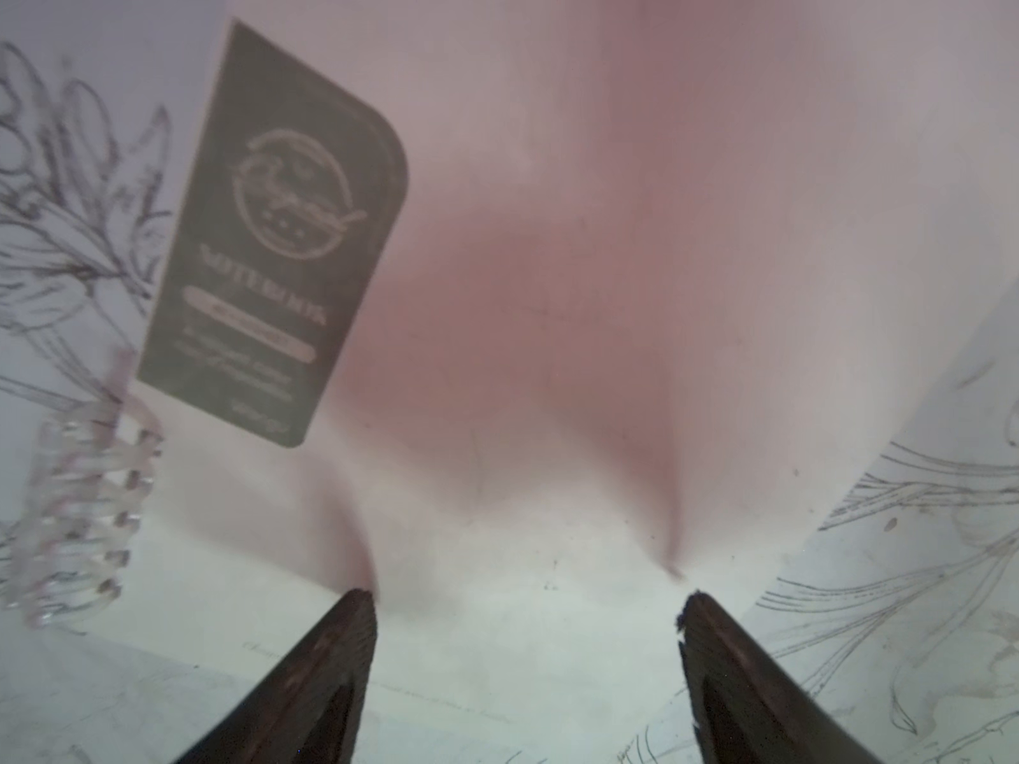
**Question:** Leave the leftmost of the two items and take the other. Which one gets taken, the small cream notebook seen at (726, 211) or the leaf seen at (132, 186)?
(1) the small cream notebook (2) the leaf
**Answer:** 1

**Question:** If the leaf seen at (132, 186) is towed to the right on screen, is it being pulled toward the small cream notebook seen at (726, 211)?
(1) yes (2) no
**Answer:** 1

